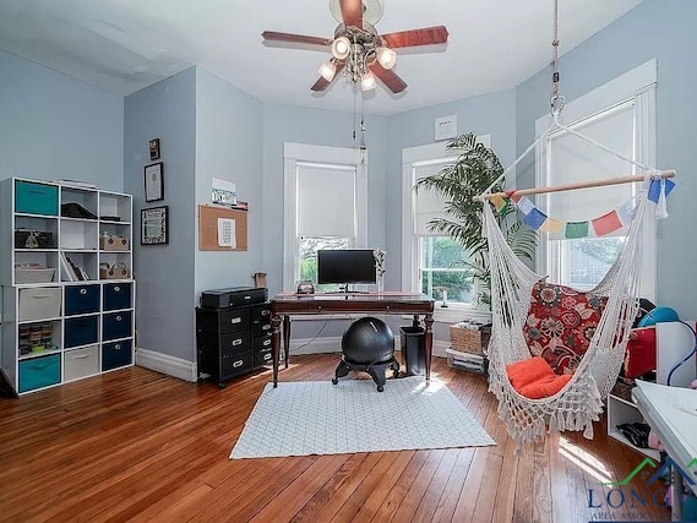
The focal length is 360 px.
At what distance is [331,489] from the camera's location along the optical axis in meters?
1.75

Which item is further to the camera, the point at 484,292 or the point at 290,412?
the point at 484,292

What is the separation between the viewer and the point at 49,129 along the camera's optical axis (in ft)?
11.2

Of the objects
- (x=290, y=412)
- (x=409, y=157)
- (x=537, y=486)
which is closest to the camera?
(x=537, y=486)

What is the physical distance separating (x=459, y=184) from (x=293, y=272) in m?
2.00

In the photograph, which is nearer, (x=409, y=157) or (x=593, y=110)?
(x=593, y=110)

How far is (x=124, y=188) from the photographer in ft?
12.7

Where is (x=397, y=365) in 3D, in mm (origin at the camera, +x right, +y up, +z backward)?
(459, -965, -3304)

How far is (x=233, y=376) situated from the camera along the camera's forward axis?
3.19 m

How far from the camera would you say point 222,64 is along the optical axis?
3244 mm

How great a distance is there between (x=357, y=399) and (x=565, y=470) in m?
1.43

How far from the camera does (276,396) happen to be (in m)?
2.87

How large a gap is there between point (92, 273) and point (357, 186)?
111 inches

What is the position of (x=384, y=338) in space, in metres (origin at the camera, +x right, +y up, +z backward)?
(0.31, -0.66, -3.04)

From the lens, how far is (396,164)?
420 centimetres

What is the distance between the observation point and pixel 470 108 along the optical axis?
3.74m

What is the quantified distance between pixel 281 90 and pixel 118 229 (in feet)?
7.29

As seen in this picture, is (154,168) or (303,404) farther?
(154,168)

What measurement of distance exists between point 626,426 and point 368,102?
360 cm

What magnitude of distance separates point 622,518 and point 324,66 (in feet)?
8.74

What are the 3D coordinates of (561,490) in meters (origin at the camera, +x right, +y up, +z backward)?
(1.02, -1.10, -1.68)

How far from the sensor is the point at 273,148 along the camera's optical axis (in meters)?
3.99

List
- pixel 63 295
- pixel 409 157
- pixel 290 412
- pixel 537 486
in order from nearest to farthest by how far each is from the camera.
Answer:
1. pixel 537 486
2. pixel 290 412
3. pixel 63 295
4. pixel 409 157
